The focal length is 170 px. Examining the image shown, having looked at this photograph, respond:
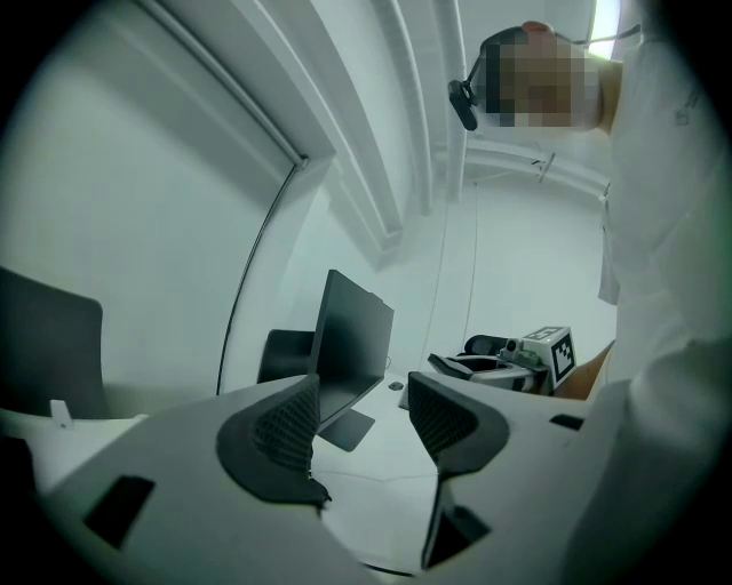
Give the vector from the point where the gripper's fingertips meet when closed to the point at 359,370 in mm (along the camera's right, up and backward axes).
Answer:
(-31, -170, -351)

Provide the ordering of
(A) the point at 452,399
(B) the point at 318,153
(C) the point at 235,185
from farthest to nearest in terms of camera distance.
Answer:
(B) the point at 318,153 > (C) the point at 235,185 > (A) the point at 452,399

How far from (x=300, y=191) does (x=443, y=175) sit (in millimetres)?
1744

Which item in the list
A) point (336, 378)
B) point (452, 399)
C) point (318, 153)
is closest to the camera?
point (452, 399)

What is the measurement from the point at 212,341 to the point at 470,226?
199.6cm

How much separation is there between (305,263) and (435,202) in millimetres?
1555

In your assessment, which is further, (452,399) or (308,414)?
(308,414)

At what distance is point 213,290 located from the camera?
50.8 centimetres

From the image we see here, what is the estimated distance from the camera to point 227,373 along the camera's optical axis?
549 mm

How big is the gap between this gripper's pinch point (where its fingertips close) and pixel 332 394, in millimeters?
285

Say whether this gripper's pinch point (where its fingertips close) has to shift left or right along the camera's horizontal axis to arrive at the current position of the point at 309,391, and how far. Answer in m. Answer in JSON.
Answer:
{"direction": "left", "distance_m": 0.040}

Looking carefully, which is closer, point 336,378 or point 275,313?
point 336,378

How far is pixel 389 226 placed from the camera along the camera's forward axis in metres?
1.541

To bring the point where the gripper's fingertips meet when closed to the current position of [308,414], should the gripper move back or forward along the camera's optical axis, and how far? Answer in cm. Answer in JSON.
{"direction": "back", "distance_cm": 2.9}

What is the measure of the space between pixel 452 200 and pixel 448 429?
4.171 ft

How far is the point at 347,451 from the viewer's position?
36.1 centimetres

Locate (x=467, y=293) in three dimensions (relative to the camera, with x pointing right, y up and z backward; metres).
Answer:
(0.832, -0.007, -1.323)

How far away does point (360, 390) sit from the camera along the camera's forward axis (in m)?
0.480

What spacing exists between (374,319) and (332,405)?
0.284 m

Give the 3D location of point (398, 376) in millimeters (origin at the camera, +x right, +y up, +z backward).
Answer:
(241, -662, -1256)

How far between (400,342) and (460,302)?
0.600 meters

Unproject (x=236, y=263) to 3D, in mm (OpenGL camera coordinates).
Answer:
(-519, 114, -577)

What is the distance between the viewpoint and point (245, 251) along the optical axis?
605 mm

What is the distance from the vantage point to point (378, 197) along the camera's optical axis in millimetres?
1183

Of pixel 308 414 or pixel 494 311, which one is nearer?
pixel 308 414

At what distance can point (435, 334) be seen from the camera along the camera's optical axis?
1.331 meters

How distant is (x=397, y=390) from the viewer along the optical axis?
928 mm
